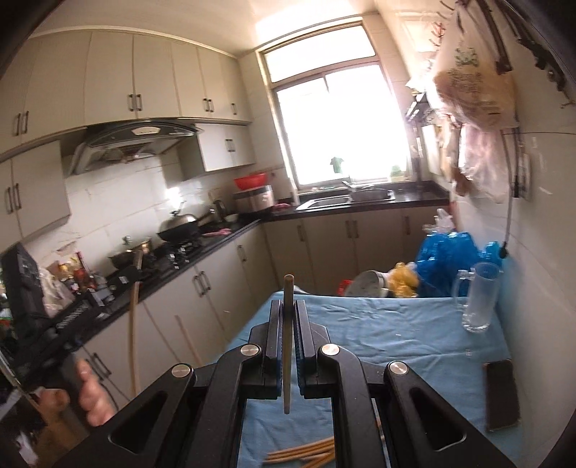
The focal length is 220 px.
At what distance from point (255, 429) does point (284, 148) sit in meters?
2.172

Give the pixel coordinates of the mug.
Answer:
(481, 298)

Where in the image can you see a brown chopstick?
(287, 345)

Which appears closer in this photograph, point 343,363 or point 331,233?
point 343,363

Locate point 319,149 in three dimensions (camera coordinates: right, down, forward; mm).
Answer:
(346, -958, 1977)

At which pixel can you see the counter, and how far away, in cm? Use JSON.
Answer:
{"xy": [360, 206], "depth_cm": 140.2}

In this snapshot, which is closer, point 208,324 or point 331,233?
point 208,324

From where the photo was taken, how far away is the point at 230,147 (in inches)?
72.10

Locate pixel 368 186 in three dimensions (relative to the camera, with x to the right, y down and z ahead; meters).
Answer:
(0.695, -0.515, 1.683)

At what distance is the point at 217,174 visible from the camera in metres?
2.067

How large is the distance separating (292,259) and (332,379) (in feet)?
5.723

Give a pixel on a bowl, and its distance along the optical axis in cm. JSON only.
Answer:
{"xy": [250, 180], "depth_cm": 199.5}

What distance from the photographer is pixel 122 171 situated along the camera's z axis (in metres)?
1.196

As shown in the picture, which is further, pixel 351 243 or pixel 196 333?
pixel 351 243

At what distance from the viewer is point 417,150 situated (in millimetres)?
1415

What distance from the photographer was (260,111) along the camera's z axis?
1.929 m

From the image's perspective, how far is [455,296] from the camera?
405mm

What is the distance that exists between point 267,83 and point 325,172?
1.139 metres

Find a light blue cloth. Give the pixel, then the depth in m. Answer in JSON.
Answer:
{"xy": [389, 335], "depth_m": 0.451}

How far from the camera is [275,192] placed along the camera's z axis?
222.5 centimetres

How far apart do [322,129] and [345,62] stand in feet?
2.484

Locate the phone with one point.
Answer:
(502,394)

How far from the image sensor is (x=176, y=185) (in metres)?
1.660
